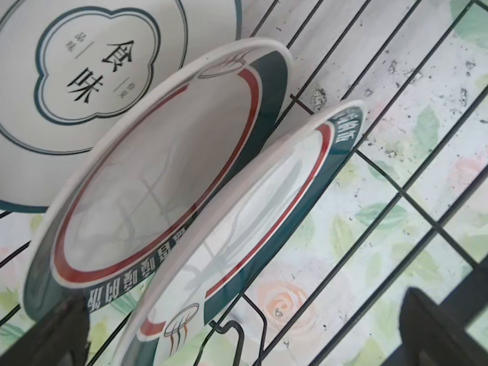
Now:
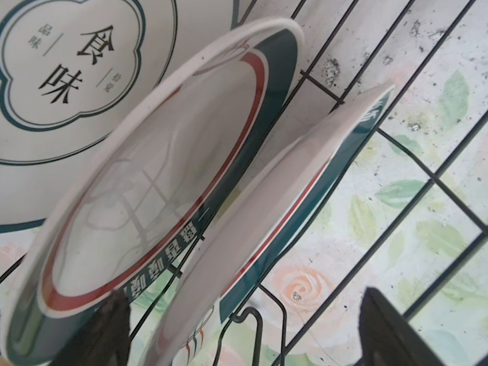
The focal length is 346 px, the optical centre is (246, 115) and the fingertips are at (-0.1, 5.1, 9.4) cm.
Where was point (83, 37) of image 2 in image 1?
[108, 47]
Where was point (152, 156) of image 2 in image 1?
[152, 165]
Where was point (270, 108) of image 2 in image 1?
[262, 128]
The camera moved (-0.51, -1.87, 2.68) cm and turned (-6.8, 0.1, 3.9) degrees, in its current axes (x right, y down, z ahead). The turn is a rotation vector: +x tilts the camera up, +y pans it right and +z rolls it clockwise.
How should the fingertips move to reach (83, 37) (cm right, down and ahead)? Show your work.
Match in image 1: (108, 47)
Lens distortion: small
Corrected for the turn = (108, 47) rotated by (6.8, -0.1, -3.9) degrees = (97, 13)
Parallax in y = 13 - 37 = -24 px
Pixels from centre = 13 - 115 = -102 px
Depth = (focal length · move down - pixels from centre · move ahead) / parallax = (346 · (-1.87) - (-102) · 2.68) / (-24) = (-647.02 - (-273.36)) / (-24) = -373.66 / (-24) = 15.6 cm
Right of the camera ≈ -7.4 cm
Down from the camera ≈ -3.3 cm
From the fingertips = (right, down, depth) - fingertips = (-7.4, -3.3, 15.6) - (-0.1, 5.1, 9.4) = (-7.3, -8.4, 6.2) cm
Between the fingers? no
